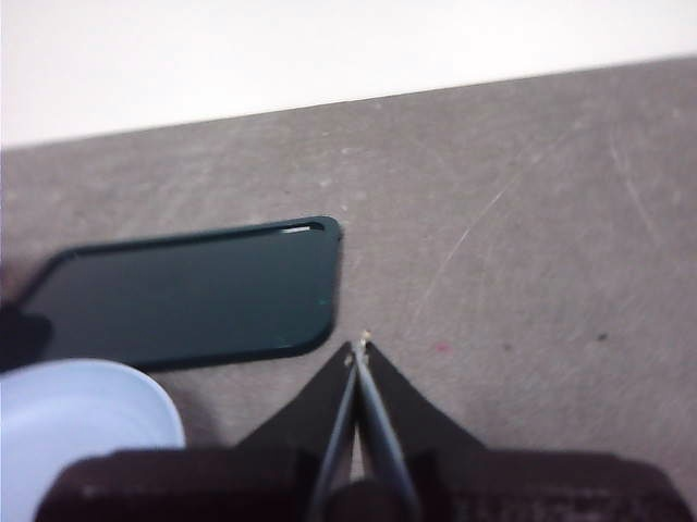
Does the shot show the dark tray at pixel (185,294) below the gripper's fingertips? no
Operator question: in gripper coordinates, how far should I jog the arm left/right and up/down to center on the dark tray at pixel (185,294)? 0.126 metres to the left / 0.083 metres down
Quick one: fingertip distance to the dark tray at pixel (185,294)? 0.270 metres
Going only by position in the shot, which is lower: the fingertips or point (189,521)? point (189,521)
